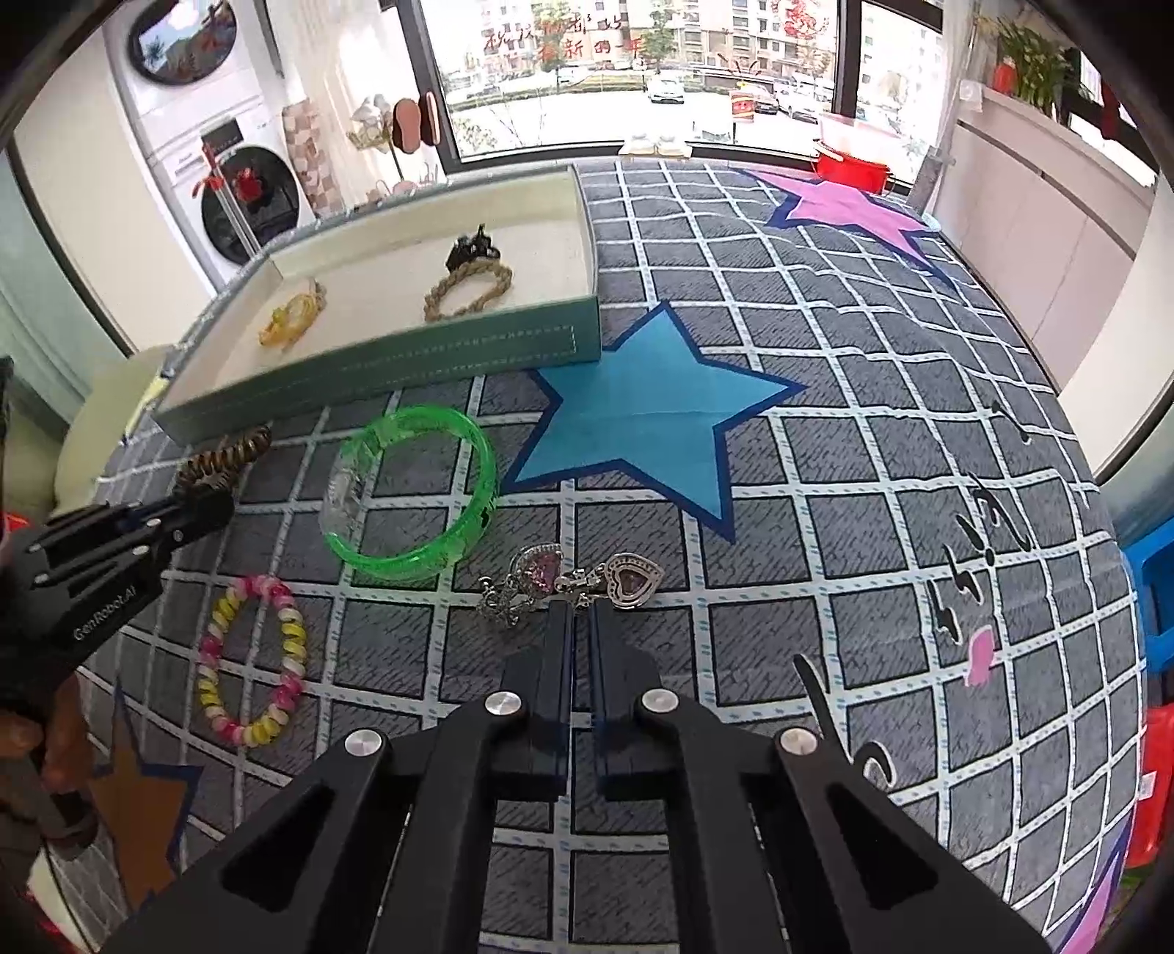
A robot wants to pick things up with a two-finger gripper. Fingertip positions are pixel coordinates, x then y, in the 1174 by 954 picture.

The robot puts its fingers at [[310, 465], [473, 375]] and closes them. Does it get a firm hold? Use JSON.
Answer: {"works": false, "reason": "slips"}

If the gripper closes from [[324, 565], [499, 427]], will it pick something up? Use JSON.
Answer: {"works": true}

